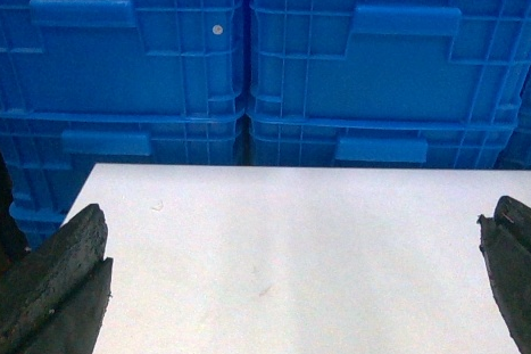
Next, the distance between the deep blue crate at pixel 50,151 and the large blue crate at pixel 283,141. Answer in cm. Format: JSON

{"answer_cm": 28.0}

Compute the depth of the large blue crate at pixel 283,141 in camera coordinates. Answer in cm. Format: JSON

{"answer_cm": 53.9}

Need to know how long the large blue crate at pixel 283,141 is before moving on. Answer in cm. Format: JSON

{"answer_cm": 29.5}

